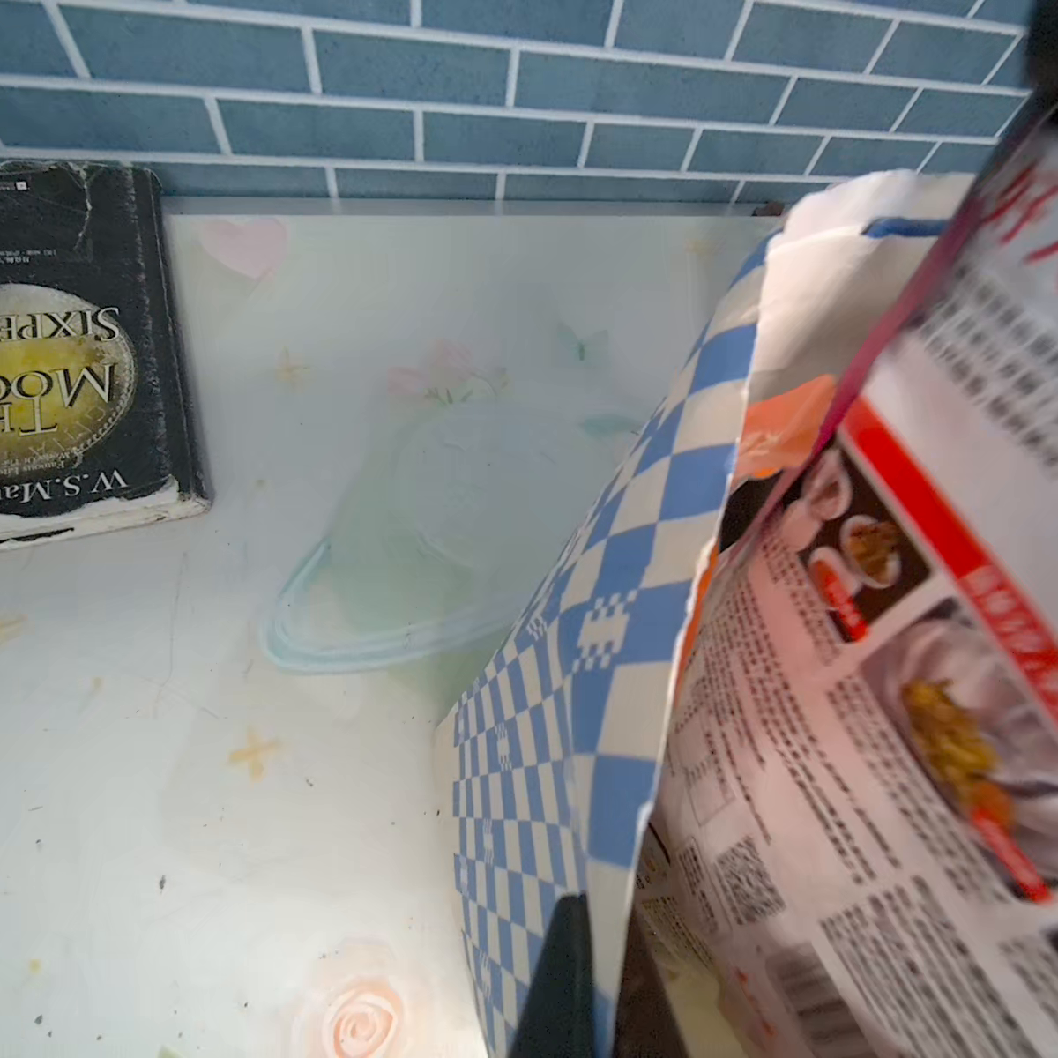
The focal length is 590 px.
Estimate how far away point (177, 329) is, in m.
0.346
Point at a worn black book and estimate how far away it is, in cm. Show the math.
Location: (63, 424)
Edge pixels: (11, 162), (18, 545)
Size in pixels = √((18 − 11)² + (545 − 162)²) = 383 px
Real size ≈ 21.6 cm
Distance = focal length × real size ÷ size in pixels = 590 × 21.6 ÷ 383 = 33.3 cm
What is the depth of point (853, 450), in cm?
10.9
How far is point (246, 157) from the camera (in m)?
0.390
